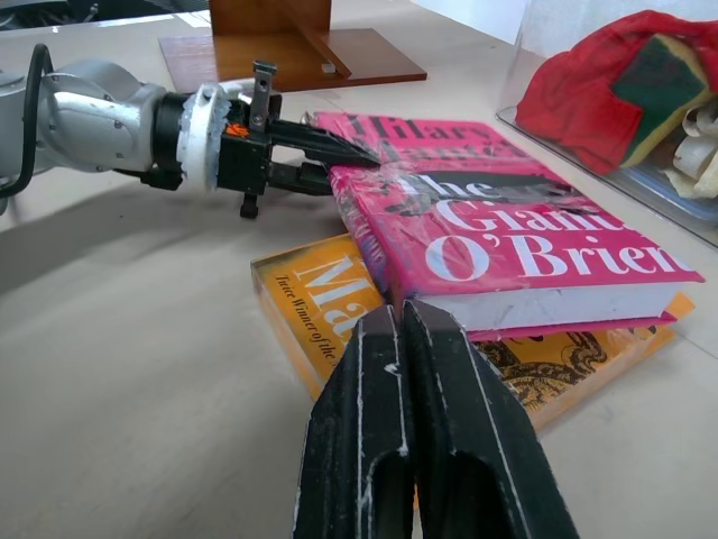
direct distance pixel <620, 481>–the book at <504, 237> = 14 cm.
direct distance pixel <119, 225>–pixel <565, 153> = 41 cm.
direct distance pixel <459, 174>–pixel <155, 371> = 22 cm.
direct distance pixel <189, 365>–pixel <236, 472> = 7 cm.
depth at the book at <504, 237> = 21 cm.
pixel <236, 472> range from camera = 20 cm.
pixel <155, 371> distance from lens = 24 cm.
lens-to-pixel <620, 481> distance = 22 cm.
